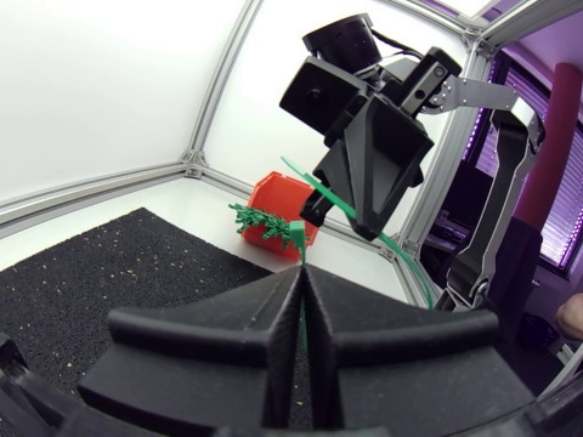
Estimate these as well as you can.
(1) Which is closer to the camera if you compare the surface at (129,177) and the surface at (242,146)?
Solution: the surface at (129,177)
(2) Find out if the surface at (519,247) is farther than 66 centimeters from the camera
(yes/no)
Solution: yes
(3) what is distance of the surface at (456,136) to the camera
[centimeters] Roughly is fine.
Solution: ~69 centimeters
(4) Tell me whether the surface at (316,60) is closer to the camera than the surface at (137,160). (yes/no)
Solution: yes
(5) the surface at (392,71) further than 9.9 centimeters from cam
(yes/no)
Solution: yes
(6) Give an estimate of the distance between the surface at (316,60) and the surface at (519,247). [centimeters] Roughly is fine.
Solution: ~116 centimeters
